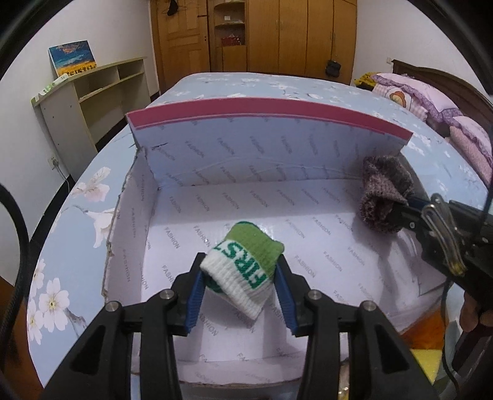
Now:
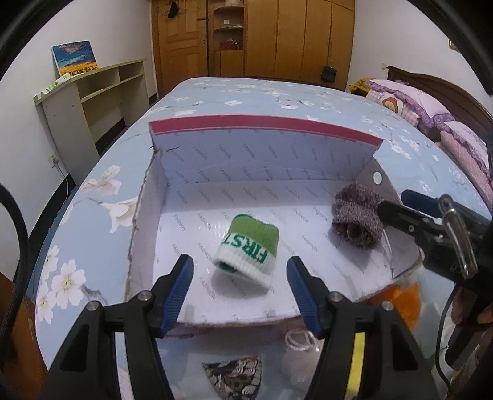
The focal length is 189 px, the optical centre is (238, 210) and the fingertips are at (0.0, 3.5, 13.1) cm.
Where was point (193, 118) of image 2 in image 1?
[181, 105]
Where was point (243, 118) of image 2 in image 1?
[247, 103]
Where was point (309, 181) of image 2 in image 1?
[330, 181]
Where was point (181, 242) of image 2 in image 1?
[174, 263]
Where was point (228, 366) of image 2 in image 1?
out of view
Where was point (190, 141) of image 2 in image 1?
[181, 135]
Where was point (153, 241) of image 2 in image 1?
[140, 262]
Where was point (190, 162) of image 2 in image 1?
[183, 161]
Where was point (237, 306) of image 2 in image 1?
[243, 343]
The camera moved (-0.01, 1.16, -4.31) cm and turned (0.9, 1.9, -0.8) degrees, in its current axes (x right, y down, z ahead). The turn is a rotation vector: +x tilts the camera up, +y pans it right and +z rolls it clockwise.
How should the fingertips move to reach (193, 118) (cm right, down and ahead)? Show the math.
In image 1: (181, 105)
Lens distortion: noticeable, but triangulation still works here
Without the rotation = (181, 105) rotated by (-0.9, -1.9, 0.8) degrees = (176, 107)
Disparity in x = 176 - 193 = -17 px
Pixels from centre = 176 - 238 = -62 px
Depth = (focal length * move right - pixels from centre * move ahead) / disparity = (189 * (-0.01) - (-62) * (-4.31)) / (-17) = (-1.89 - 267.22) / (-17) = -269.11 / (-17) = 15.8 cm
Right of the camera: about -4.2 cm
Down from the camera: about -8.5 cm
From the fingertips = (right, down, depth) - fingertips = (-4.2, -8.5, 15.8) - (0.0, 3.5, 13.1) = (-4.2, -12.0, 2.7) cm
Between the fingers? no
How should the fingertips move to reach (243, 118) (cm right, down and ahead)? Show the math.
In image 1: (247, 103)
Lens distortion: too large to triangulate
Depth: about 16.6 cm
Right of the camera: about 0.5 cm
Down from the camera: about -8.8 cm
From the fingertips = (right, down, depth) - fingertips = (0.5, -8.8, 16.6) - (0.0, 3.5, 13.1) = (0.5, -12.3, 3.5) cm
Between the fingers? no
